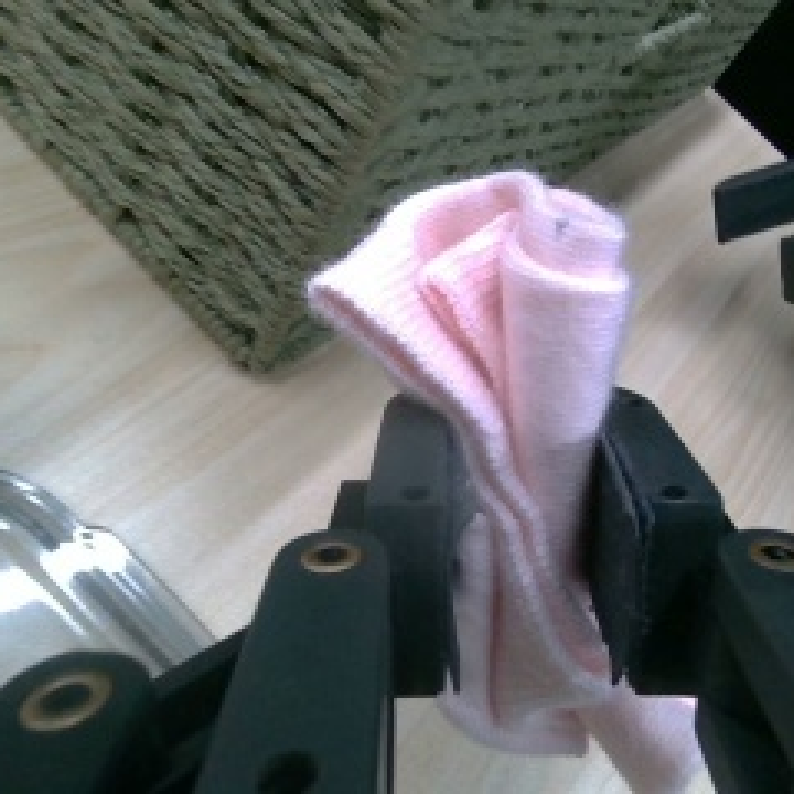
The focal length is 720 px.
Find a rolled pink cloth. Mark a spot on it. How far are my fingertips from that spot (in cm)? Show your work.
Where the fingertips would meet: at (508, 445), depth: about 11.4 cm
Rolled pink cloth: at (514, 332), depth: about 8.4 cm
Forward = object depth - fingertip depth = 8.4 - 11.4 = -3.0 cm
Right of the fingertips: about -0.2 cm
Down from the fingertips: about -1.5 cm
Distance = sqrt(forward^2 + right^2 + down^2) = sqrt((-3.0)^2 + (-0.2)^2 + (-1.5)^2) = 3.4 cm
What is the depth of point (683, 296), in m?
0.315
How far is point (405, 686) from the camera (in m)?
0.078
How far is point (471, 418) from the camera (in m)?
0.088
